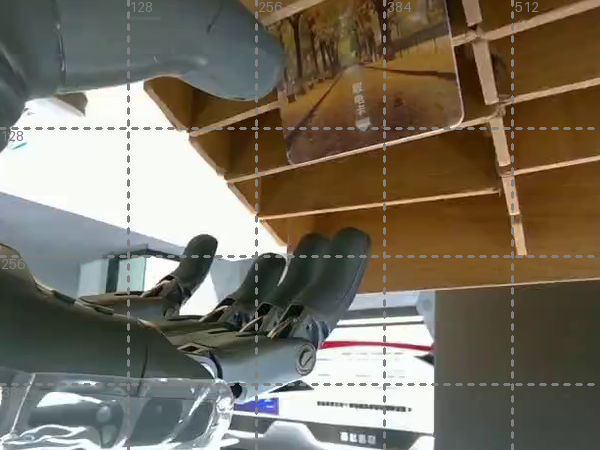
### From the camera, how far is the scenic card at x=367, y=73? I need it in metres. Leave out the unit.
0.131

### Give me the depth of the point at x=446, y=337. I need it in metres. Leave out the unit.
0.269

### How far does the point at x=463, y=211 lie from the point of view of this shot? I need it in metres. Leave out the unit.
0.206

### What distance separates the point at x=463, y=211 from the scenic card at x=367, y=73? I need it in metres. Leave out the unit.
0.102

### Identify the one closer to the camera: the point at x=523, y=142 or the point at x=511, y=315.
point at x=523, y=142

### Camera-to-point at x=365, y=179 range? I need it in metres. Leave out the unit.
0.183

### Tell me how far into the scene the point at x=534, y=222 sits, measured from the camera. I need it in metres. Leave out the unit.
0.189

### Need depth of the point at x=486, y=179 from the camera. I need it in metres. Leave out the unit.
0.162

